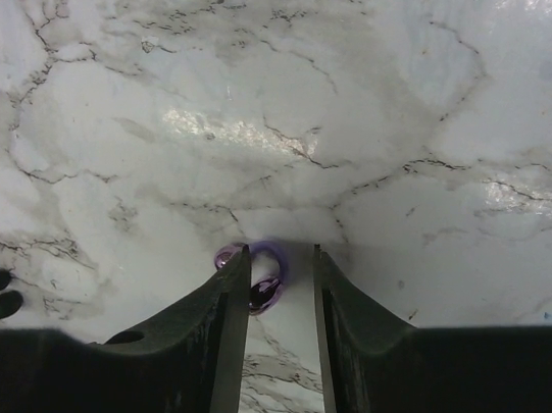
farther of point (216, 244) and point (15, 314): point (15, 314)
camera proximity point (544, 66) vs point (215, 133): point (544, 66)
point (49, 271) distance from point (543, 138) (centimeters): 22.5
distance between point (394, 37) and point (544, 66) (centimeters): 4.1
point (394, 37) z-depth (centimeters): 11.5
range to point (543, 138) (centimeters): 11.1
